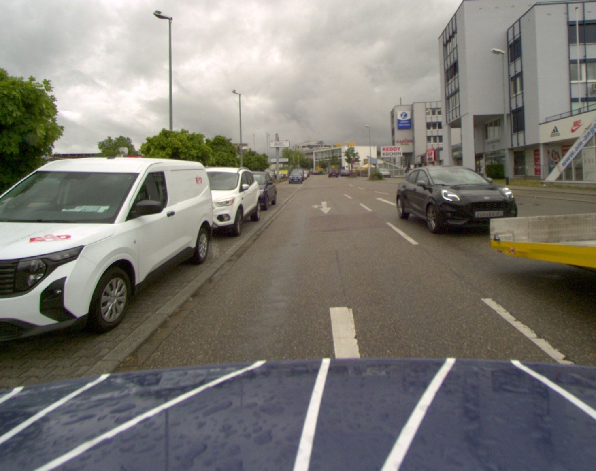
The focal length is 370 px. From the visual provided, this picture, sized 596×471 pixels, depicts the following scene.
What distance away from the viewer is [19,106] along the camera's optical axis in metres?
5.97

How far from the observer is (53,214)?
5.35m

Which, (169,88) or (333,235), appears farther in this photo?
(169,88)

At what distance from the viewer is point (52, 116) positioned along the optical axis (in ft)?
23.2

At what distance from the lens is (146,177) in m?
4.91

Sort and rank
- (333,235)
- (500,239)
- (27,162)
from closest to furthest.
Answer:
(500,239) → (27,162) → (333,235)

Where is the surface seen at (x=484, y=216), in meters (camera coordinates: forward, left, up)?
(7.13, -3.76, 0.38)

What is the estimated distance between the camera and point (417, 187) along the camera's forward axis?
8.57m

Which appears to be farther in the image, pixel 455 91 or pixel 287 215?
pixel 455 91

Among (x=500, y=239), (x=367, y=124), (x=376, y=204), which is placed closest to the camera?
(x=500, y=239)

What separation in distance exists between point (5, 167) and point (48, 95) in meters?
1.65

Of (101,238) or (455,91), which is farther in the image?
(455,91)

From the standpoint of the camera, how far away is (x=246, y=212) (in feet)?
33.0

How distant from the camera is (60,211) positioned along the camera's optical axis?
536 cm

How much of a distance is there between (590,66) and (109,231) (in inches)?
1407

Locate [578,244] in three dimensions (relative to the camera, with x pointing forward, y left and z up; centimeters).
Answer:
(517, -412, -14)

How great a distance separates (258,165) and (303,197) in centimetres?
861

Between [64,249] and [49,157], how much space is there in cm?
461

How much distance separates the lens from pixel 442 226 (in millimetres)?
7531

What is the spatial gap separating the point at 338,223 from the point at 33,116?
7758 mm

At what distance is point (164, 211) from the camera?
17.1 ft

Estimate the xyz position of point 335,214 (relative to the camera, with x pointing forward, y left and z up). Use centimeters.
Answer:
(1340, -144, 78)

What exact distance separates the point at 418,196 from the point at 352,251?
8.40 feet
